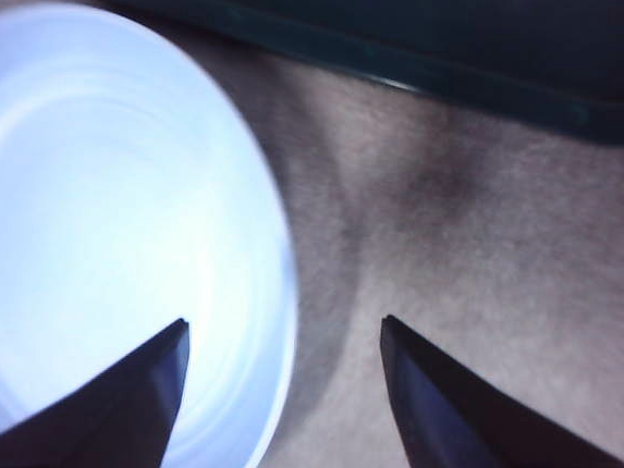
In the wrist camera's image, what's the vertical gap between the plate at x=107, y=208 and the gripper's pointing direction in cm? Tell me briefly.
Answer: 0.4 cm up relative to the gripper axis.
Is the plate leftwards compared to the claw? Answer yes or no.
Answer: yes
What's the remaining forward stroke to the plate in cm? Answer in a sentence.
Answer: I'd say 7.8 cm.
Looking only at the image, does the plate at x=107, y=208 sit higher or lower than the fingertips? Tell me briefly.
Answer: The plate at x=107, y=208 is higher in the image.
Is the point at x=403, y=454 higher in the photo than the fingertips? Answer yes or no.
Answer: No.
